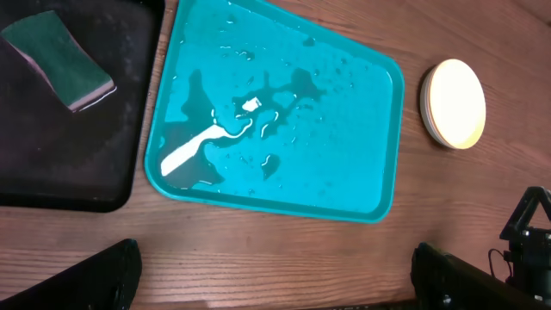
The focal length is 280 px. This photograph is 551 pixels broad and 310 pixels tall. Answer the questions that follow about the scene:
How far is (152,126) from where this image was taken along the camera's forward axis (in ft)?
1.12

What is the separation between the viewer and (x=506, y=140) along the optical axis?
691 millimetres

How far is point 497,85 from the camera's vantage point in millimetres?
683

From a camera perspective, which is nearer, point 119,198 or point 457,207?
point 119,198

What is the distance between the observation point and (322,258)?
45.6cm

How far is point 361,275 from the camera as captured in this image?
1.595 feet

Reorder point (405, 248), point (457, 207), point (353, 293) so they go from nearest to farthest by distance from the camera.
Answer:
point (353, 293) < point (405, 248) < point (457, 207)

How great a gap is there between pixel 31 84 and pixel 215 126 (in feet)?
0.67

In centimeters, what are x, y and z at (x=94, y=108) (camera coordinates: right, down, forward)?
(-21.4, -5.6, 32.6)

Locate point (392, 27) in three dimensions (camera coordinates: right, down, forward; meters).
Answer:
(0.225, -0.250, 0.540)

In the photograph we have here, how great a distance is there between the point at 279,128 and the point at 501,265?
0.65m

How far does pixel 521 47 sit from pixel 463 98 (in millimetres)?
322

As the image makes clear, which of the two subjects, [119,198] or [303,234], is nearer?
[119,198]

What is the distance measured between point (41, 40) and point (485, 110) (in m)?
0.77

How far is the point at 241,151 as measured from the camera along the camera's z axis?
40.1 cm

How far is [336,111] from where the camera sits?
1.550ft

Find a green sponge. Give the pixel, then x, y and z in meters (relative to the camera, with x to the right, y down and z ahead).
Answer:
[59,58], at (-0.228, -0.102, 0.291)

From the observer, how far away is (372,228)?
50.0 cm
